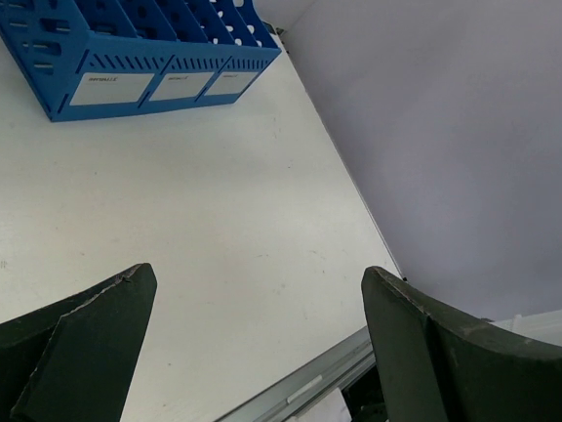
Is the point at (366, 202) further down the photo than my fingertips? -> No.
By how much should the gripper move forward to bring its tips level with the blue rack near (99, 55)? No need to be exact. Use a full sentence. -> Depth-wise, along the approach, the blue rack near (99, 55) lies in front of the fingers by 0.27 meters.
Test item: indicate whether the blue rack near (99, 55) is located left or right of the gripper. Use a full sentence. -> Measured against the claw, the blue rack near (99, 55) lies left.
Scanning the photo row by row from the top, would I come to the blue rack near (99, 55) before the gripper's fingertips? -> Yes.
